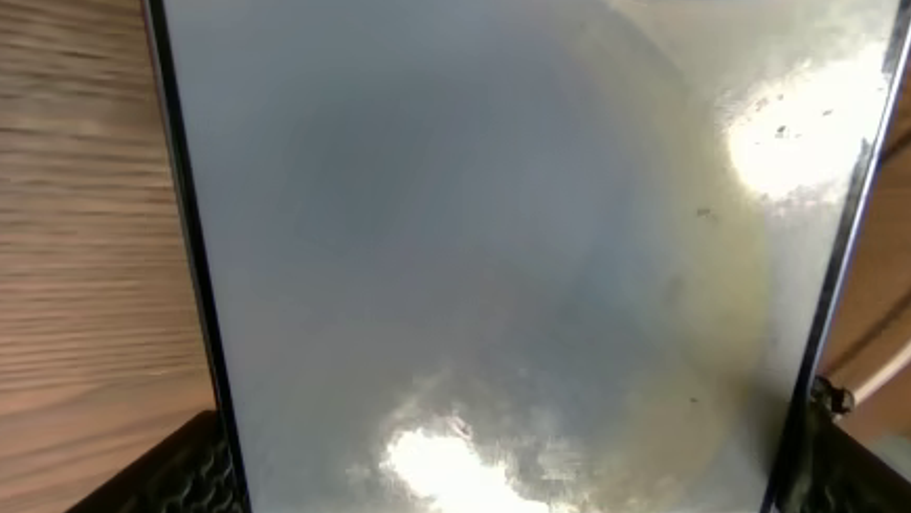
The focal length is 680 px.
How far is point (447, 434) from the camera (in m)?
0.09
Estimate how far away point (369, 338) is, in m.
0.08
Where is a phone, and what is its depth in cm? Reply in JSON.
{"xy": [532, 45], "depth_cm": 6.9}
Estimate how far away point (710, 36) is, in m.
0.07
